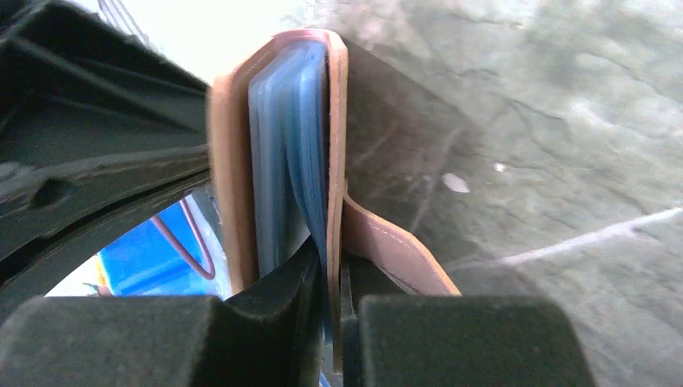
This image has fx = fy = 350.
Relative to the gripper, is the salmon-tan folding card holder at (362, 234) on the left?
no
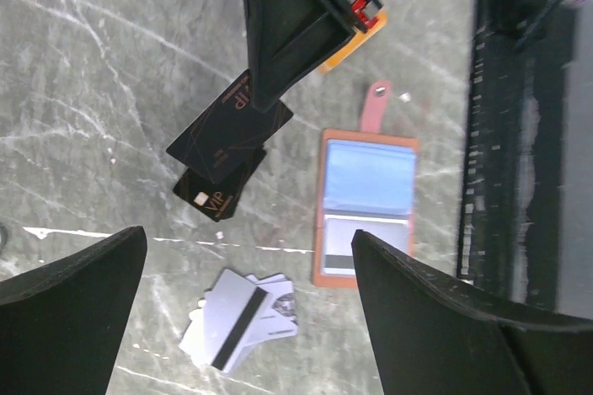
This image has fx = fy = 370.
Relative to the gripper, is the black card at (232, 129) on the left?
yes
